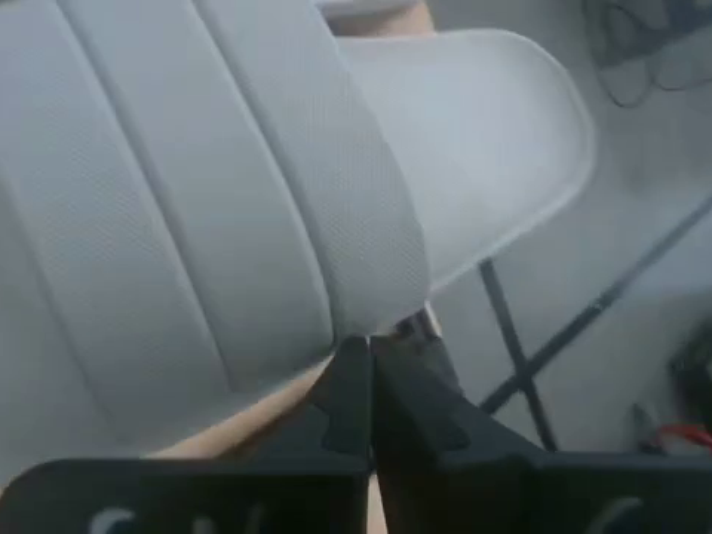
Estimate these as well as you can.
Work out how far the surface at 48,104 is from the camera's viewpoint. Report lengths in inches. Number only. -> 3.4
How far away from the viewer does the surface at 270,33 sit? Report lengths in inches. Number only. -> 4.0
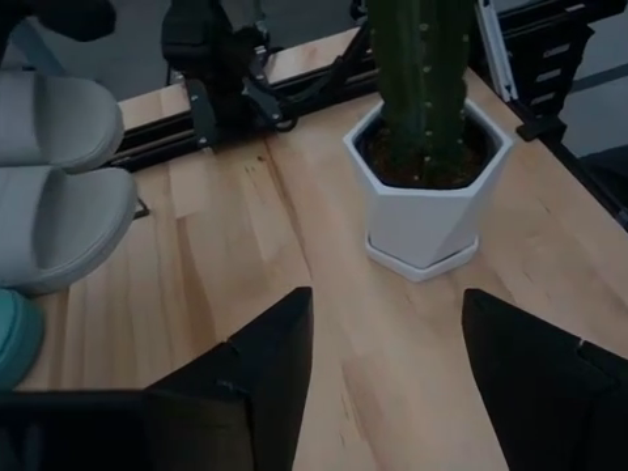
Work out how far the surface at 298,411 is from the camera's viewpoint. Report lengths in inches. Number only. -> 3.6
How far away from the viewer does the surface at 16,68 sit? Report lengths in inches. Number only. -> 14.5
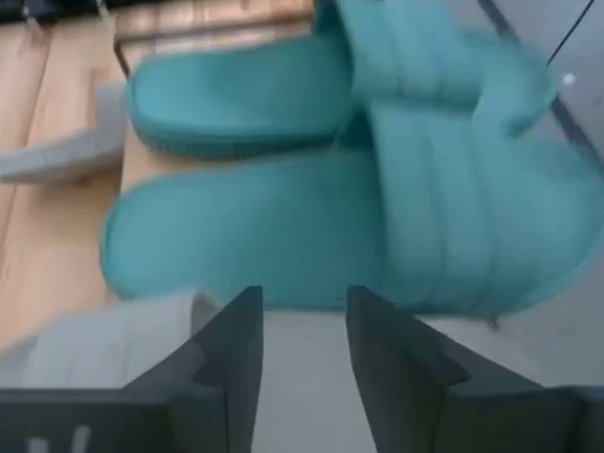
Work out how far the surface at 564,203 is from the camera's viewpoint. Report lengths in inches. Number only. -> 7.9
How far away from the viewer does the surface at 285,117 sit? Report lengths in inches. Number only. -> 9.7
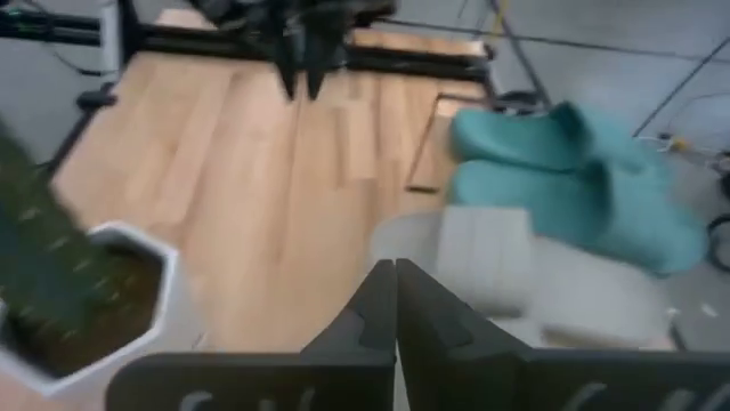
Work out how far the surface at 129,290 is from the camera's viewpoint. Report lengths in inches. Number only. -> 12.6
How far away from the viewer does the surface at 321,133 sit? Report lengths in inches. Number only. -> 26.0
